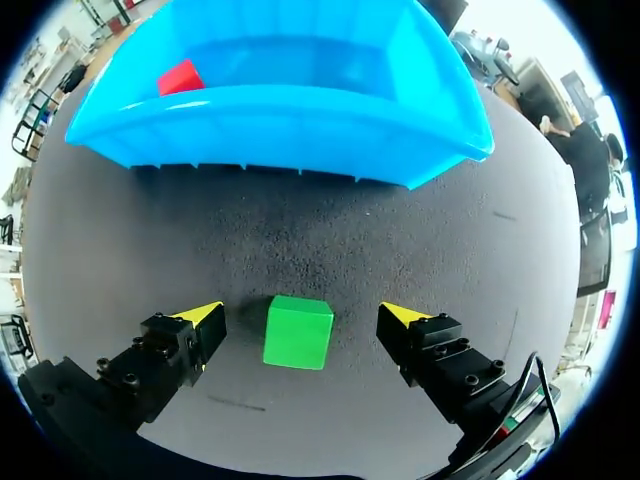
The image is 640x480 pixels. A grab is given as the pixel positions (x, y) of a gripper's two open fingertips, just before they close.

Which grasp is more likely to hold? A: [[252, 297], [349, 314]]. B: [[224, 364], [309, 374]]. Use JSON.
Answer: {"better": "A", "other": "misses"}

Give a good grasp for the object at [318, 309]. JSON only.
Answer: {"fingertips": [[251, 318], [344, 330]]}

